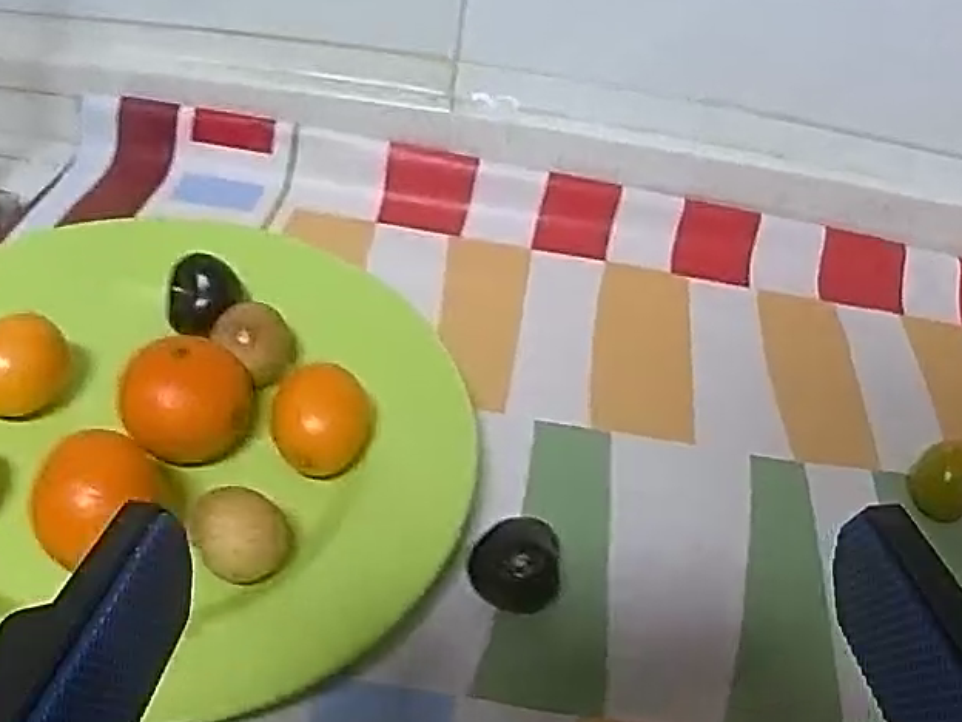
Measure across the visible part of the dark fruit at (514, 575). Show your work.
Real span ≈ 2.7 cm
Endpoints: (514, 517), (514, 613)
Apparent span = 613 - 517 = 96 px
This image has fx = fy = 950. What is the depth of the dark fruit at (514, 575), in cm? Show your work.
Distance from the camera = focal length · real span / apparent span = 950 · 2.7 / 96 = 26.7 cm
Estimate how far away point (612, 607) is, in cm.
26.5
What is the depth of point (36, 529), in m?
0.224
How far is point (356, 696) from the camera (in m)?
0.227
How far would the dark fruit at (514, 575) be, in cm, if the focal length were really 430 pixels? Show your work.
Distance from the camera = focal length · real span / apparent span = 430 · 2.7 / 96 = 12.1 cm
